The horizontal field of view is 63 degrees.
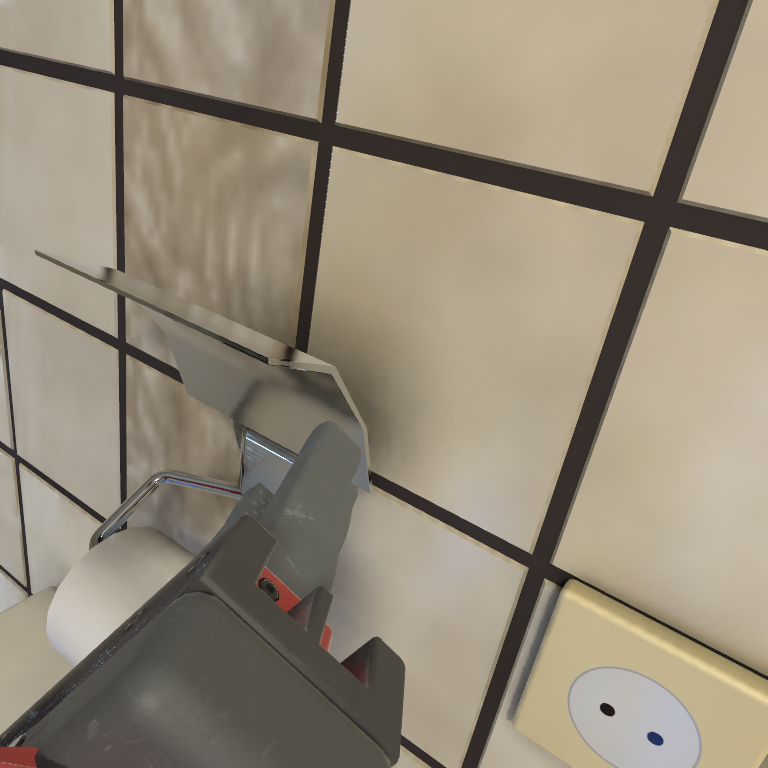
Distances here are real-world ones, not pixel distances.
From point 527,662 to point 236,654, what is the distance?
241mm

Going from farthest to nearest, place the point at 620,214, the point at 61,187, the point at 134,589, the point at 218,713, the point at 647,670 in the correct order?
the point at 61,187
the point at 134,589
the point at 647,670
the point at 620,214
the point at 218,713

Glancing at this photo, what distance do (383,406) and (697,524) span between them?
13.6 cm

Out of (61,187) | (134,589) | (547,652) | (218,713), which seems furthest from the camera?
(61,187)

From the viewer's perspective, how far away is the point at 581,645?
0.251 meters

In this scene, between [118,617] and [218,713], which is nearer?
[218,713]

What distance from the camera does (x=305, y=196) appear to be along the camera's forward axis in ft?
0.921

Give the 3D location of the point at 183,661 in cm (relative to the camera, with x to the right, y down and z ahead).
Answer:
(-2.2, 3.1, 7.0)

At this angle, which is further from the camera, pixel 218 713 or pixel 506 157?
pixel 506 157

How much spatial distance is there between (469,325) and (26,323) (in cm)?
35.0

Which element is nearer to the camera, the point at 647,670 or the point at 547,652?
the point at 647,670

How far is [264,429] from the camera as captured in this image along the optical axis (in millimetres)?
304

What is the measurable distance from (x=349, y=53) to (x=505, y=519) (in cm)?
20.2

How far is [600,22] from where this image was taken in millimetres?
199

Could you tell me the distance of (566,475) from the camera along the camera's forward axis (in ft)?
0.818

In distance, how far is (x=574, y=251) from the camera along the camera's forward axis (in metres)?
0.222

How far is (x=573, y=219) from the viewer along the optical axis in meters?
0.220

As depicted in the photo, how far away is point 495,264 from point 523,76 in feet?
0.213

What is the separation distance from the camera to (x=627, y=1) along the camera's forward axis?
193 millimetres

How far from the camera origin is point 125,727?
66 millimetres

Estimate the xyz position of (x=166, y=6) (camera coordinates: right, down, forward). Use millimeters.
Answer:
(-103, -178, 296)

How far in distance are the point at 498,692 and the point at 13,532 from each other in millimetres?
467

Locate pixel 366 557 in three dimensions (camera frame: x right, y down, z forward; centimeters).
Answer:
(-0.9, 8.9, 32.2)
